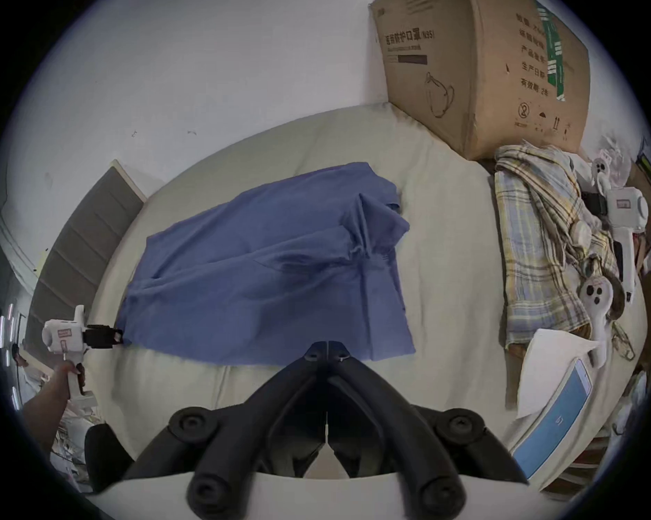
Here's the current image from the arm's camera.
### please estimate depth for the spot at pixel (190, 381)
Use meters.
0.192 meters

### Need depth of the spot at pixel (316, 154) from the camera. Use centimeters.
43.1 centimeters

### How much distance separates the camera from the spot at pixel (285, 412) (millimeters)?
54 millimeters

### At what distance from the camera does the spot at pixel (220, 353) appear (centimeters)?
19.6 centimeters

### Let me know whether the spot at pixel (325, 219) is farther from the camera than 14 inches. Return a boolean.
false

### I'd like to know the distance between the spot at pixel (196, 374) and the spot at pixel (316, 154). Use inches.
19.5 inches

